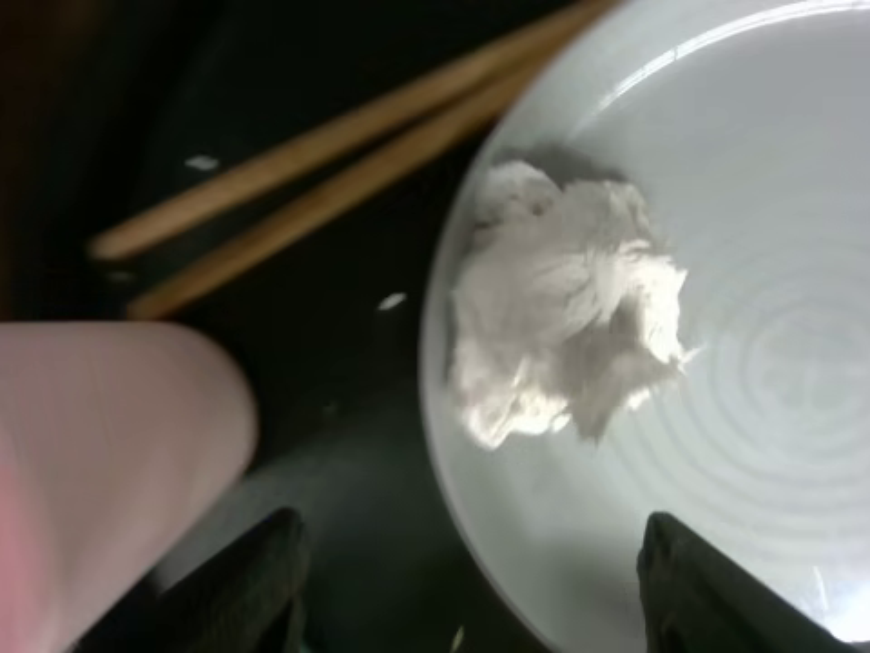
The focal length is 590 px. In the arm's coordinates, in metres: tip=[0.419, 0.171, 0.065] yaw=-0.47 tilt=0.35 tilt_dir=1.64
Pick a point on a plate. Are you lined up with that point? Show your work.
Plate: pixel (823, 127)
Spot straight below the gripper: (513, 429)
Error right in the picture ~ 0.072 m
Error up in the picture ~ 0.076 m
Picture right, in the arm's axes = (cos(yaw), sin(yaw)) = (cos(-0.47), sin(-0.47)) = (0.892, -0.453)
Picture up, in the arm's axes = (-sin(yaw), cos(yaw)) = (0.453, 0.892)
Move = error right * picture right + error up * picture up = 0.072 * (0.892, -0.453) + 0.076 * (0.453, 0.892) = (0.099, 0.035) m
New position = tip + move = (0.419, 0.171) + (0.099, 0.035) = (0.518, 0.206) m
Distance to move = sqrt(0.099**2 + 0.035**2) = 0.105 m
Lined up (within 0.02 m)? 0.105 >= 0.02, so no
